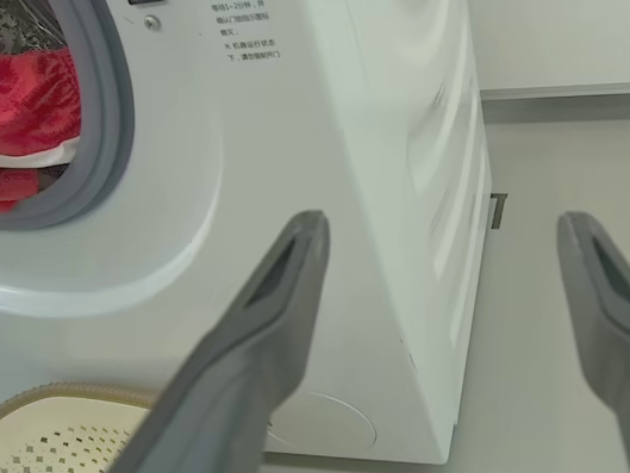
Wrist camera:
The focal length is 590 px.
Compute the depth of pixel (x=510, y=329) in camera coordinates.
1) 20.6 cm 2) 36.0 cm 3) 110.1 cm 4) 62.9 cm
4
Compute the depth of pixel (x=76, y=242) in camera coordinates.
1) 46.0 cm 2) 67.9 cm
1
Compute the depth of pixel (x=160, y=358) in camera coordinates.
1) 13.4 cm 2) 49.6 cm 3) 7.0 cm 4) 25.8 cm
2
